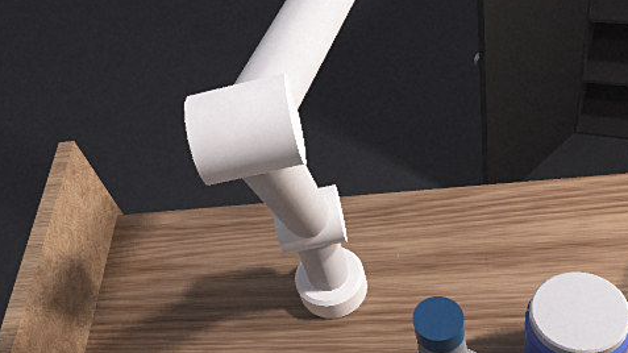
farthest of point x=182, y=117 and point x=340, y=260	Point x=182, y=117
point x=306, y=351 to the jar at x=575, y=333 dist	0.3m
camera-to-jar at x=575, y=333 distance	0.6m
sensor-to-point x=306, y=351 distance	0.8m
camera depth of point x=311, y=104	2.1m
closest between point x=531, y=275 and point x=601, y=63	Point x=531, y=275
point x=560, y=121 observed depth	1.8m
